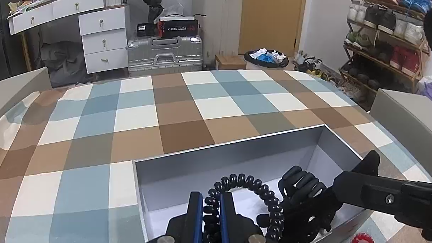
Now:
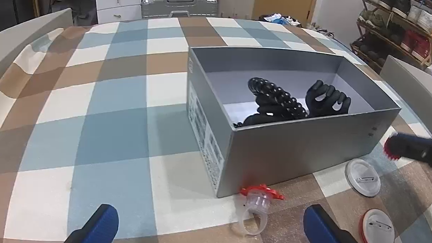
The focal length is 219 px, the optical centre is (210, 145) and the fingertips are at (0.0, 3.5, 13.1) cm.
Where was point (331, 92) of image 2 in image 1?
[307, 180]
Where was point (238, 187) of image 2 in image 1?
out of view
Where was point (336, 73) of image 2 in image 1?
[316, 145]
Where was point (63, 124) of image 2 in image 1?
[33, 222]
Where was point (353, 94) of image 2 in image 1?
[333, 167]
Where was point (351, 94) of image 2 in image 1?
[329, 171]
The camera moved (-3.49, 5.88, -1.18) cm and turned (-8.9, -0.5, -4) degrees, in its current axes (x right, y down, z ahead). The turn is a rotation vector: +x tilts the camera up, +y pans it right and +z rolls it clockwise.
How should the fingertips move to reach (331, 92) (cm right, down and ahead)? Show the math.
Match in image 1: (307, 180)
Lens distortion: too large to triangulate
Depth by eye ≈ 17.4 cm
Right of the camera ≈ 11.1 cm
Down from the camera ≈ -4.9 cm
Offset = (right, down, depth) - fingertips = (11.1, -4.9, 17.4) - (0.0, 3.5, 13.1) = (11.1, -8.4, 4.3) cm
Between the fingers? no
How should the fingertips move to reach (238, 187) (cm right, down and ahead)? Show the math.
Match in image 1: out of view, so can't triangulate
Depth by eye ≈ 14.0 cm
Right of the camera = (x - centre x) · depth / focal length = (238 - 210) · 14.0 / 219 = 1.8 cm
Down from the camera = (y - centre y) · depth / focal length = (187 - 145) · 14.0 / 219 = 2.7 cm
Offset = (right, down, depth) - fingertips = (1.8, 2.7, 14.0) - (0.0, 3.5, 13.1) = (1.8, -0.8, 0.9) cm
Between the fingers? maybe
